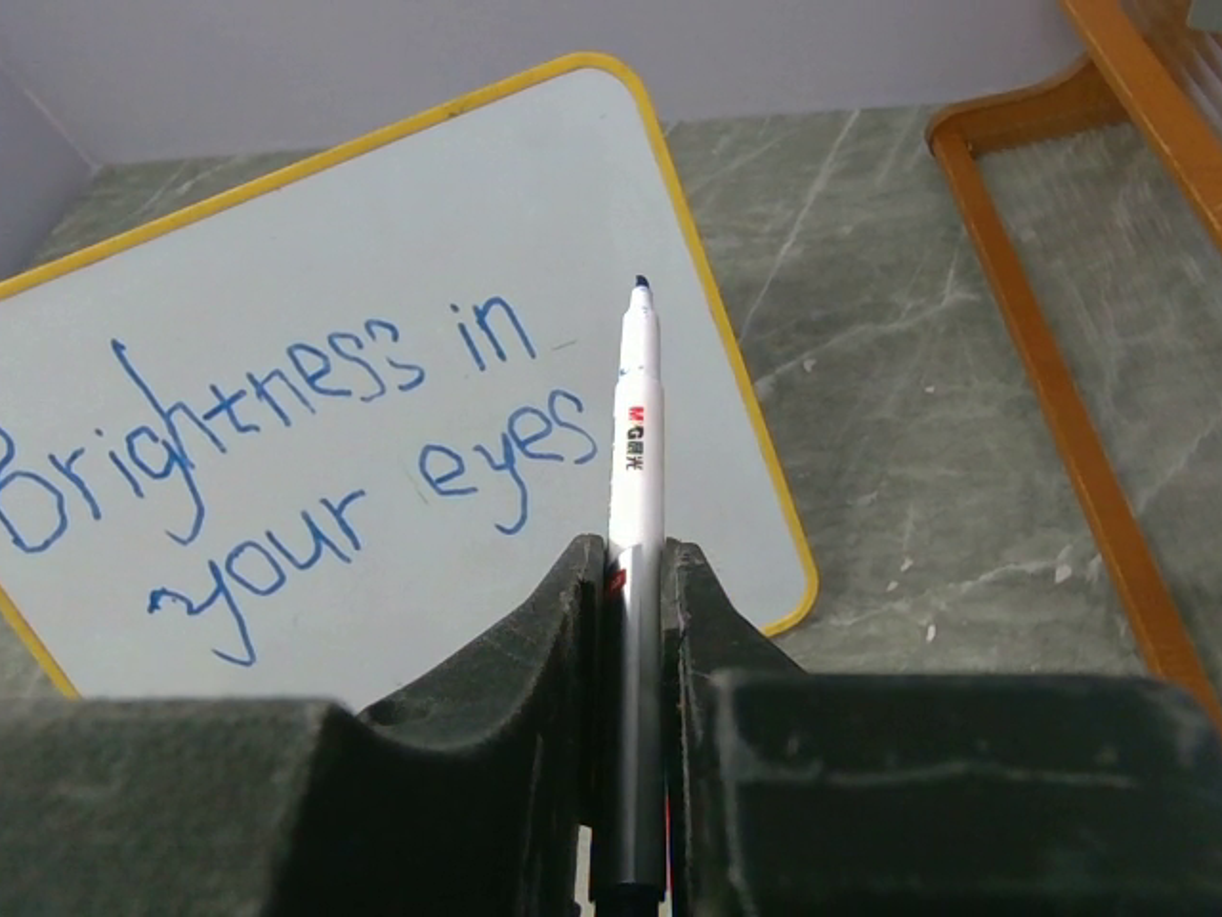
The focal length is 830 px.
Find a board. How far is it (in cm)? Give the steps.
Location: (327, 287)
Endpoints: (3, 606), (728, 322)
Span in pixels = √((728 - 3)² + (606 - 322)²) = 779 px
Physical span ≈ 34.9 cm
Distance from the camera = focal length · physical span / span in pixels = 830 · 34.9 / 779 = 37.2 cm
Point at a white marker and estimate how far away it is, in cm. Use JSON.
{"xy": [636, 440], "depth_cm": 15.7}
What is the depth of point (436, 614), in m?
0.391
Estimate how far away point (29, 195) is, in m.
0.826
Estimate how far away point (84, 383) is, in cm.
34.5
